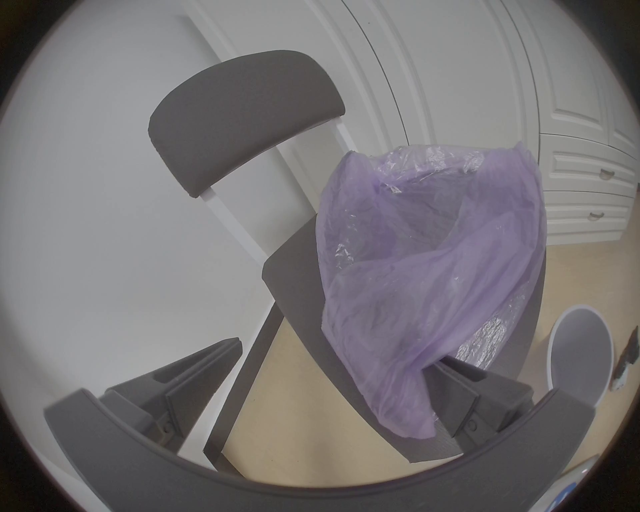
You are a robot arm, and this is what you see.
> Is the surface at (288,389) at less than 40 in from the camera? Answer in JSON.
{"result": true}
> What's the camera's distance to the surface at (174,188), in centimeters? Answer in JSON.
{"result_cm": 43.3}
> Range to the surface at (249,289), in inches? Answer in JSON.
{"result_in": 26.0}
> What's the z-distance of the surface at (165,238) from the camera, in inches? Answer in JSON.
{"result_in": 16.4}
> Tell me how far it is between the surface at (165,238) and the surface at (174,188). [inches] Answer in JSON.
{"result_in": 6.6}
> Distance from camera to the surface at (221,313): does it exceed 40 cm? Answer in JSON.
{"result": true}
